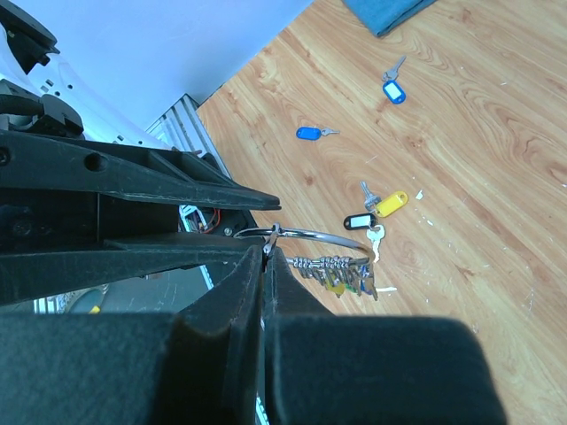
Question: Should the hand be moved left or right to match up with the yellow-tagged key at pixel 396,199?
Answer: right

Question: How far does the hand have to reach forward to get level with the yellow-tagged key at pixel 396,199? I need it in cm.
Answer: 24.2 cm

